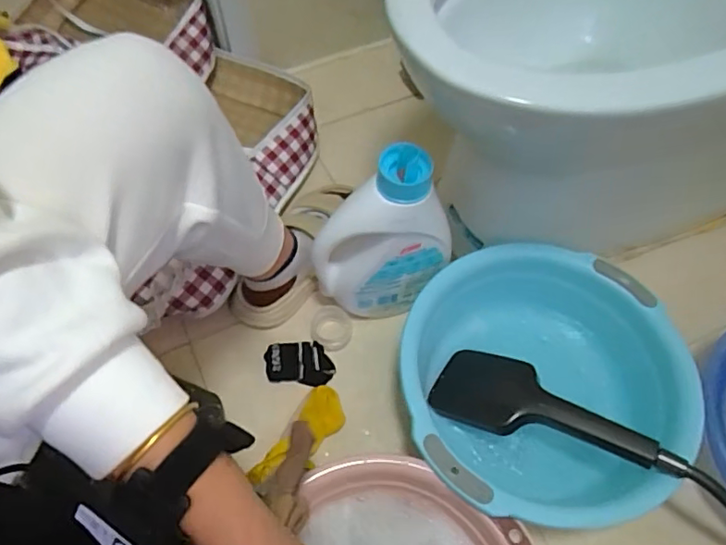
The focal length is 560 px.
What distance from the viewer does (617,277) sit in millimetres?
666

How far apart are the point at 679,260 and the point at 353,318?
0.486 m

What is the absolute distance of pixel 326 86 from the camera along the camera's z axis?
961 millimetres

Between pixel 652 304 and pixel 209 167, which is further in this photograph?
pixel 652 304

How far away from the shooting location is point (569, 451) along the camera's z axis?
2.143 ft

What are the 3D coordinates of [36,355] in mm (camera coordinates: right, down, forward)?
(-159, 41, 268)

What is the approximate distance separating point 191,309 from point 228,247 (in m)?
0.241

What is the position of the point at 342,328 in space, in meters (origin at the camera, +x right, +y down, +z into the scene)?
(-0.028, 0.076, 0.747)

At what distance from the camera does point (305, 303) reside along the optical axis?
766mm

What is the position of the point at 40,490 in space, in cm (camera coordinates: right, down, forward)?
(-22.2, 15.0, 37.7)

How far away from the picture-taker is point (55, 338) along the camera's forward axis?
272mm

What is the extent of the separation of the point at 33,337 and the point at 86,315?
26mm

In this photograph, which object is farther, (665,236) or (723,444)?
(665,236)

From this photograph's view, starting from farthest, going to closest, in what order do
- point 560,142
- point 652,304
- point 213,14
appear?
1. point 213,14
2. point 652,304
3. point 560,142

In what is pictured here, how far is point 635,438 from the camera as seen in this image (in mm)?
561

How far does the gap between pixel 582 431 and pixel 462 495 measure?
0.146 meters

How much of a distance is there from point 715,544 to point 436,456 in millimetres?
339

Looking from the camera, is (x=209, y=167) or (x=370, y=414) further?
(x=370, y=414)

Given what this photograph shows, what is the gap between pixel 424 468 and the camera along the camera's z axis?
0.565 m

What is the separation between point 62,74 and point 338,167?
57.8 centimetres

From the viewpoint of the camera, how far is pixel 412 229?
0.605 meters

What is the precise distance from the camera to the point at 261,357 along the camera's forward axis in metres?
0.727

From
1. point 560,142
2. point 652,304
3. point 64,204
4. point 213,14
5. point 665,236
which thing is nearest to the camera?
point 64,204
